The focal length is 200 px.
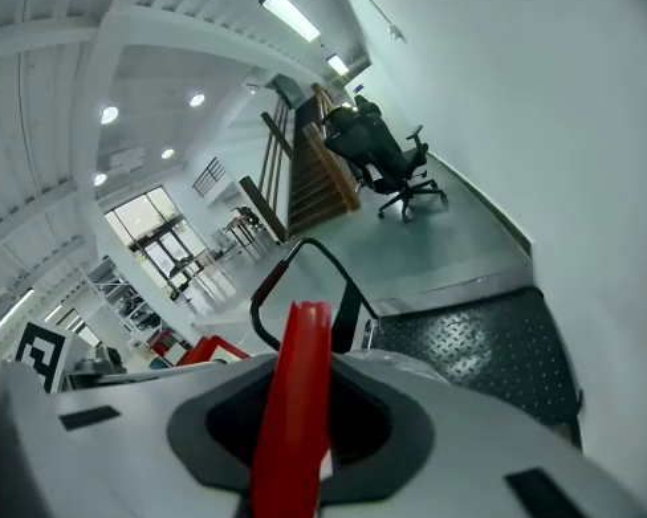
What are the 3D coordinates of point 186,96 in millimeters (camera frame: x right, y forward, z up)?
(-4134, 4439, 5142)

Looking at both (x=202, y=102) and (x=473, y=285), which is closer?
(x=473, y=285)

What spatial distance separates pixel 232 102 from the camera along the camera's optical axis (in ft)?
18.382

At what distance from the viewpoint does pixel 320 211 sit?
3.148 meters

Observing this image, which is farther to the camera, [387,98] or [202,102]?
[202,102]

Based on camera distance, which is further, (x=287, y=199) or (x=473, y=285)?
(x=287, y=199)

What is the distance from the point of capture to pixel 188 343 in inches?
98.78

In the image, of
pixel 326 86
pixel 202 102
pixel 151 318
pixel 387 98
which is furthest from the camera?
pixel 202 102

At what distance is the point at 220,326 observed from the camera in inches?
81.81

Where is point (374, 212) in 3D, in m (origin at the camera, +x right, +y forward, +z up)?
(0.586, 2.259, 0.528)

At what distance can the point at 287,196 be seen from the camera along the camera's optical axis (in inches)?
153.62

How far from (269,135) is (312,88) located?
4.574 feet

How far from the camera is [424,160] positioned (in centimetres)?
151.4

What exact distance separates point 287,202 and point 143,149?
6.209 metres

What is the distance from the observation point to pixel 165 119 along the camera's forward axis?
468.5 cm

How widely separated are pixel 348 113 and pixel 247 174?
254.5cm

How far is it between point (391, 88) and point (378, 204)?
2078 millimetres

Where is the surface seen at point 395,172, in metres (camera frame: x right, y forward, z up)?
(0.577, 1.498, 0.678)

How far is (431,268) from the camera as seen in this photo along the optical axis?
1.086m

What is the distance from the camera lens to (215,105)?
5.667 metres

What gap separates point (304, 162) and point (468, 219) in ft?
11.808

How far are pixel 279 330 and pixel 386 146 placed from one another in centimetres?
169.2

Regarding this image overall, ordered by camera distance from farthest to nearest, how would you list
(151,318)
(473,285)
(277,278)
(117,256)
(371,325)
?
1. (151,318)
2. (117,256)
3. (371,325)
4. (473,285)
5. (277,278)
